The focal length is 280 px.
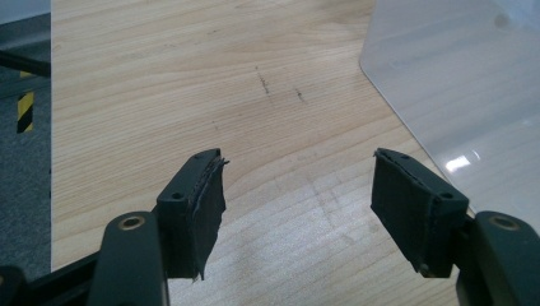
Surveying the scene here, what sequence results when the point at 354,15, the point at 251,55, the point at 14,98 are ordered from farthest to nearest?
the point at 14,98 > the point at 354,15 > the point at 251,55

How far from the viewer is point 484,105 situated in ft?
0.428

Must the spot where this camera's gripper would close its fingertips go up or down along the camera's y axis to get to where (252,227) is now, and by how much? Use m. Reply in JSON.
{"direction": "down", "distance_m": 0.034}

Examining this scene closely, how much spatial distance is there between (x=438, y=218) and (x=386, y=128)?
0.124 metres

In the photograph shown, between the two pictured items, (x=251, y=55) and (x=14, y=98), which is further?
(x=14, y=98)

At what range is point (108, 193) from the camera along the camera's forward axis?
0.165 metres

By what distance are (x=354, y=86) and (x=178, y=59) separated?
139mm

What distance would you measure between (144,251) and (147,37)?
22.8 centimetres

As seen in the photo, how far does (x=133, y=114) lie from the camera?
0.637 feet

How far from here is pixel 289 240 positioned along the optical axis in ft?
0.489

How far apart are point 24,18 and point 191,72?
1405mm

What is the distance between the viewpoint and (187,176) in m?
0.082

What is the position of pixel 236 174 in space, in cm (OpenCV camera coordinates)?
(-2.1, 1.3, 17.0)

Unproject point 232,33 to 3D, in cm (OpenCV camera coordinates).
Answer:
(-3.3, -10.1, 23.5)

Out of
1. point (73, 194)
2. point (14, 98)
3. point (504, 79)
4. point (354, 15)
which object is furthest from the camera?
point (14, 98)

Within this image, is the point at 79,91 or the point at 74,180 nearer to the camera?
the point at 74,180

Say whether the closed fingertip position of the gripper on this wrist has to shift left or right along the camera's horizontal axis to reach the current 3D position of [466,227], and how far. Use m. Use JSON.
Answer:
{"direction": "right", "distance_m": 0.040}

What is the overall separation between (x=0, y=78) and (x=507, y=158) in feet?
4.791

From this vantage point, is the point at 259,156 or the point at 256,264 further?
the point at 259,156

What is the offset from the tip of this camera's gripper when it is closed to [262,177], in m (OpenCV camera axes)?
(-0.014, 0.008, 0.054)

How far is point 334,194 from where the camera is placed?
0.161 m

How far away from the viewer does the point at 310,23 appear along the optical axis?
240 millimetres

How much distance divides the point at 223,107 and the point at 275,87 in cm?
4.1

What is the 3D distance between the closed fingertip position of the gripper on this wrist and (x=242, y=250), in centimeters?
6.1

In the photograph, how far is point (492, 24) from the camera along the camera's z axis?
0.366 ft

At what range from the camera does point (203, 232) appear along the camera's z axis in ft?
0.260

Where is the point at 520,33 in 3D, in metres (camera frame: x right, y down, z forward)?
(0.094, -0.045, 0.103)
